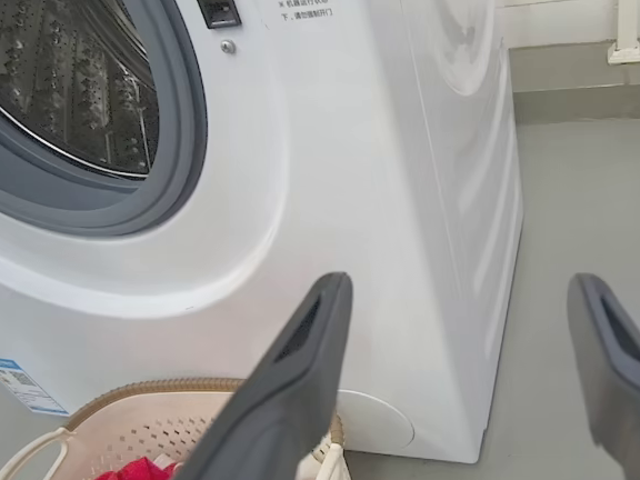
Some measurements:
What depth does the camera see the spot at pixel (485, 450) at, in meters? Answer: 0.576
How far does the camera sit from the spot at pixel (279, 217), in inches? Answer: 16.2
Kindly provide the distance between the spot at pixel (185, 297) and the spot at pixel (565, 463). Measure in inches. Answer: 16.3
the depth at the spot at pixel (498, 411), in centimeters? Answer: 60.8
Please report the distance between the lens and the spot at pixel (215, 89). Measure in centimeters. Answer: 38.8
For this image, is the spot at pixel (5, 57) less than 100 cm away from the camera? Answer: yes
